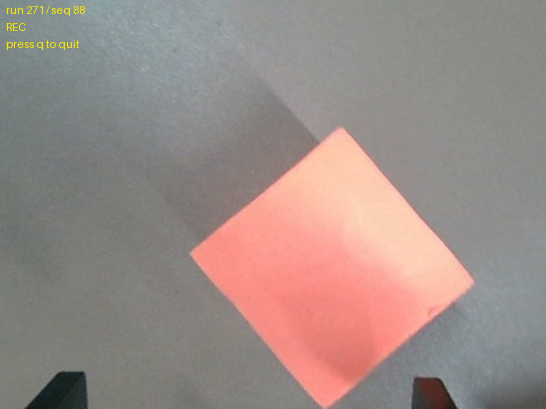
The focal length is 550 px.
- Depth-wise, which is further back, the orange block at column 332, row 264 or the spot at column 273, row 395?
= spot at column 273, row 395
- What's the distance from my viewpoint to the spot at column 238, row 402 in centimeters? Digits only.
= 22.5
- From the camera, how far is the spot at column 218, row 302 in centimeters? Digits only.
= 22.4
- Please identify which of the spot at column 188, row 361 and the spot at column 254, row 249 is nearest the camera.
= spot at column 254, row 249
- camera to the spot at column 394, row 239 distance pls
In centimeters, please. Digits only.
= 17.0
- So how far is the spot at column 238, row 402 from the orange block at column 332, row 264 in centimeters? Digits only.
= 8.9
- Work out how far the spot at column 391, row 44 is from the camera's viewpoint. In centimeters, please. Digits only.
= 22.2
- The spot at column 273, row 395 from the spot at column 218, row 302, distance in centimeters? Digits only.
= 4.4
